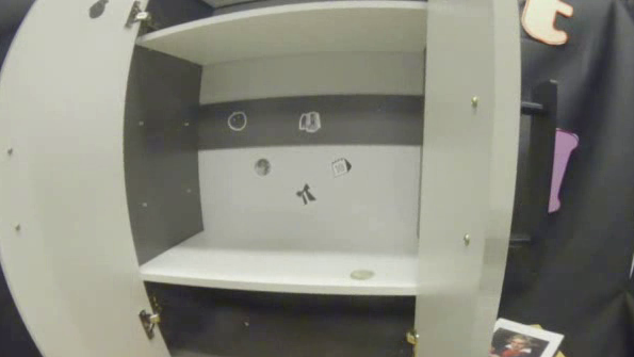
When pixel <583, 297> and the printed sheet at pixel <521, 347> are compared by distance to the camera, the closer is the printed sheet at pixel <521, 347>.
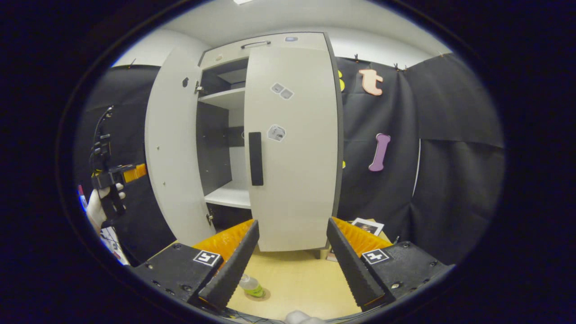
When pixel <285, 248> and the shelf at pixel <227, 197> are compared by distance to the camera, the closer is pixel <285, 248>.
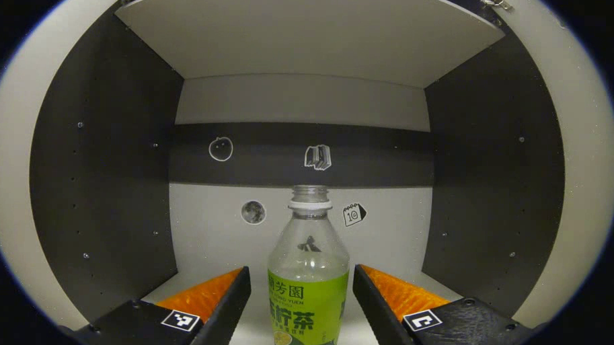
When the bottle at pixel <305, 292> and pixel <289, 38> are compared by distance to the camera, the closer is the bottle at pixel <305, 292>.
